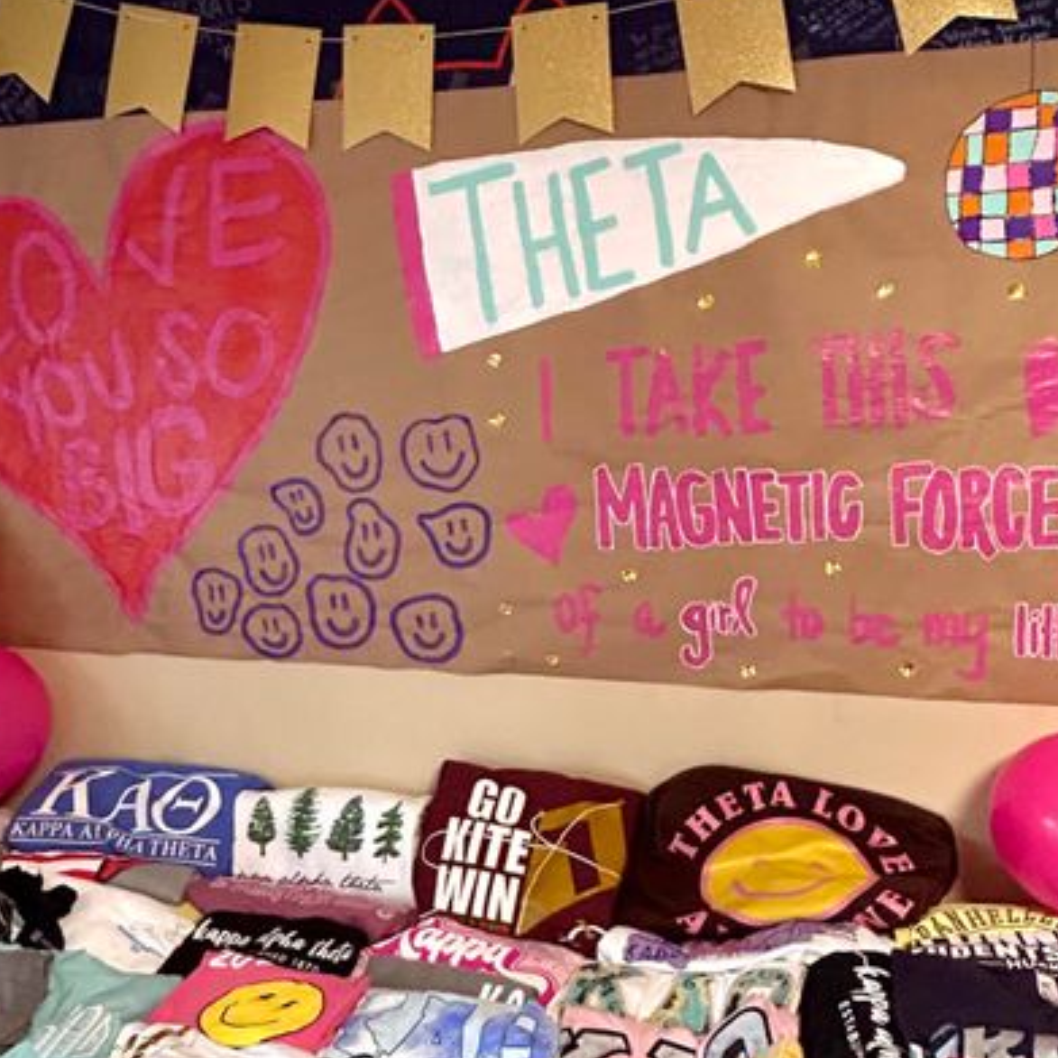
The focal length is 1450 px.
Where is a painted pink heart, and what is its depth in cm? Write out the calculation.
Pixel: (133, 339)
Opposite edges: (31, 507), (274, 139)
Span in the image = √((274 - 31)² + (507 - 139)²) = 441 px
Actual span ≈ 55.5 cm
Distance = focal length × actual span / span in the image = 1450 × 55.5 / 441 = 182.5 cm
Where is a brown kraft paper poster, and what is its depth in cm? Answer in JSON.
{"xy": [615, 374], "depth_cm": 167.5}
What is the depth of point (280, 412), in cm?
178.8
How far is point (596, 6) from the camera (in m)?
1.610
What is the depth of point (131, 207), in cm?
178.5
